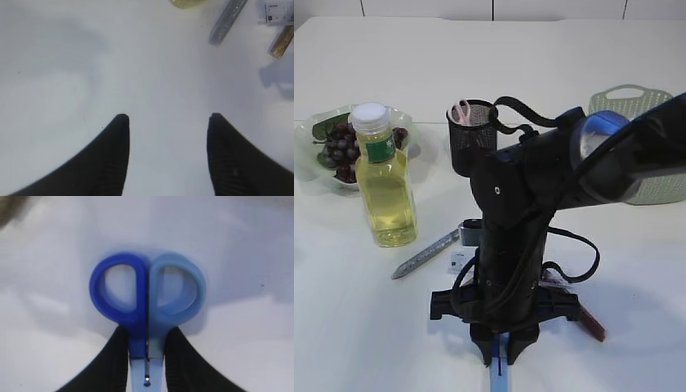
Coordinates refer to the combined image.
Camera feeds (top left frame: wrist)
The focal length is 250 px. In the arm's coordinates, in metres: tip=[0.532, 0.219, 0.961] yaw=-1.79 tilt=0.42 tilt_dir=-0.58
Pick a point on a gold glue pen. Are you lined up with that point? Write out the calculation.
Gold glue pen: at (287, 36)
Going straight down, the gripper lands at: (143, 93)
Offset right in the picture ≈ 0.192 m
Offset up in the picture ≈ 0.075 m
Picture right, in the arm's axes = (cos(yaw), sin(yaw)) = (cos(-1.79), sin(-1.79)) = (-0.217, -0.976)
Picture up, in the arm's axes = (-sin(yaw), cos(yaw)) = (0.976, -0.217)
Move = offset right * picture right + offset up * picture up = 0.192 * (-0.217, -0.976) + 0.075 * (0.976, -0.217) = (0.032, -0.204) m
Goal = tip + move = (0.532, 0.219) + (0.032, -0.204) = (0.564, 0.015) m
Length of the move = sqrt(0.032^2 + (-0.204)^2) = 0.206 m
Lined up (within 0.02 m)? 0.206 >= 0.02, so no
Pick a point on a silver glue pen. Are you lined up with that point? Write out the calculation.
Silver glue pen: at (239, 1)
Going straight down, the gripper lands at: (143, 93)
Offset right in the picture ≈ 0.123 m
Offset up in the picture ≈ 0.118 m
Picture right, in the arm's axes = (cos(yaw), sin(yaw)) = (cos(-1.79), sin(-1.79)) = (-0.217, -0.976)
Picture up, in the arm's axes = (-sin(yaw), cos(yaw)) = (0.976, -0.217)
Move = offset right * picture right + offset up * picture up = 0.123 * (-0.217, -0.976) + 0.118 * (0.976, -0.217) = (0.088, -0.146) m
Goal = tip + move = (0.532, 0.219) + (0.088, -0.146) = (0.620, 0.073) m
Length of the move = sqrt(0.088^2 + (-0.146)^2) = 0.170 m
Lined up (within 0.02 m)? 0.170 >= 0.02, so no
